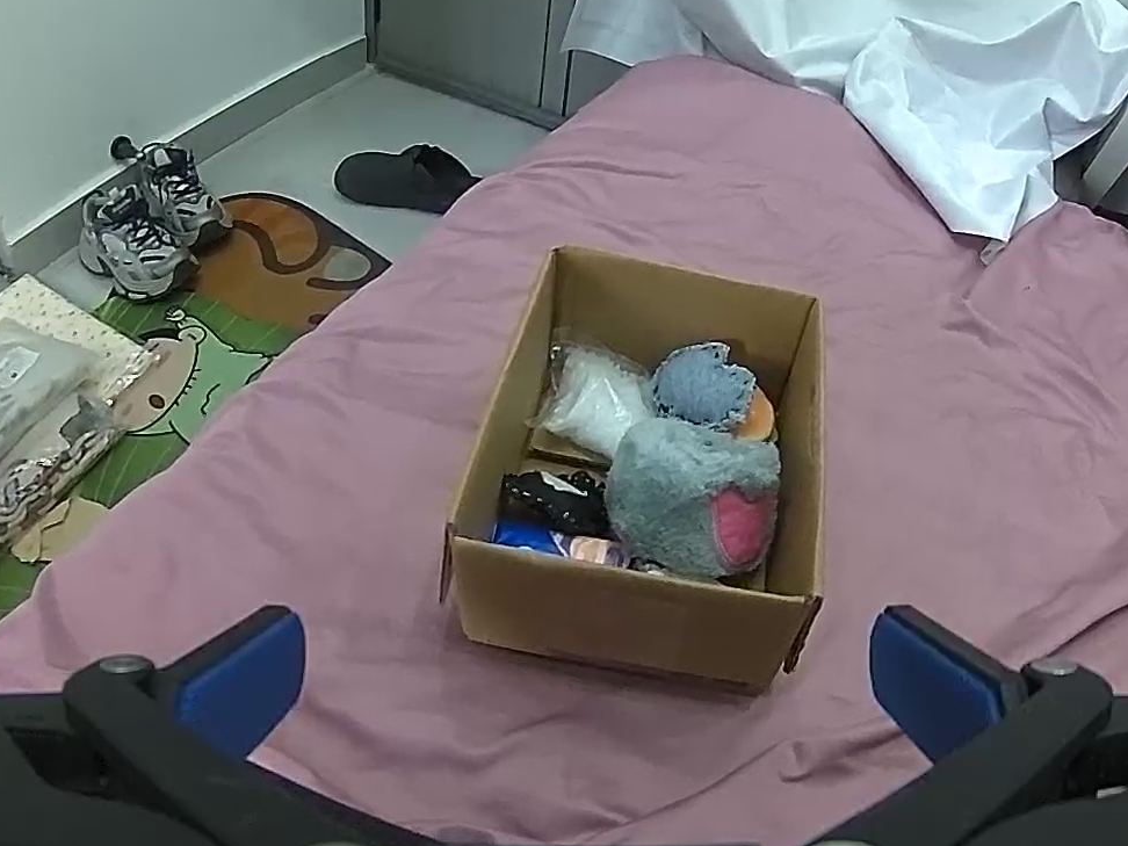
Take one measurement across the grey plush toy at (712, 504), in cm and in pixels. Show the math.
Physical size ≈ 8.1 cm
Edges: (609, 478), (774, 521)
Size in the image = √((774 − 609)² + (521 − 478)²) = 171 px
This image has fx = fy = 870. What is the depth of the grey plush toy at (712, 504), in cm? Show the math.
Depth = focal length × physical size / size in the image = 870 × 8.1 / 171 = 41.2 cm
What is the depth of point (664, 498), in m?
0.384
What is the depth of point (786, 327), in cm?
47.2
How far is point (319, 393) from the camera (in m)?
0.495
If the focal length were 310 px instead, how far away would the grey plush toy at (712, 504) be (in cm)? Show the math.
Depth = focal length × physical size / size in the image = 310 × 8.1 / 171 = 14.7 cm
